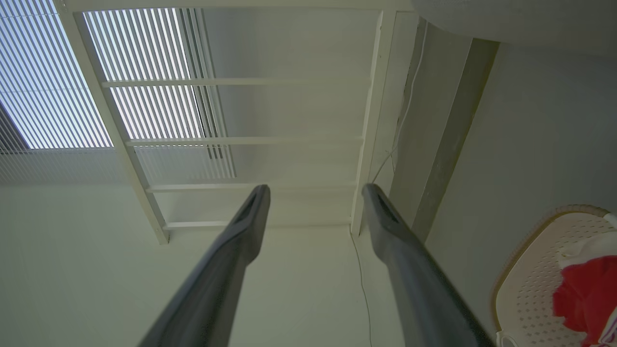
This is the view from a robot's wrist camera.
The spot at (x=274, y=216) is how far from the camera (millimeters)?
Depth: 1030 millimeters.
